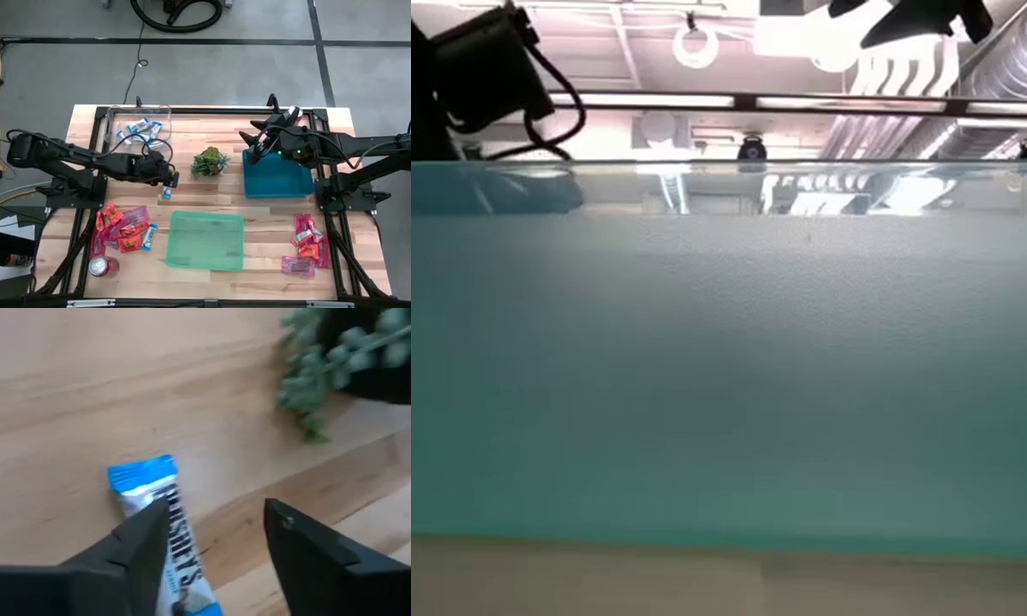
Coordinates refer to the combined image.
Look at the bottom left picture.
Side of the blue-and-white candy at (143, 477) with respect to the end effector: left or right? The answer is left.
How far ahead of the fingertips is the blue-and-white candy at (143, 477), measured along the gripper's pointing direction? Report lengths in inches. 0.9 inches forward.
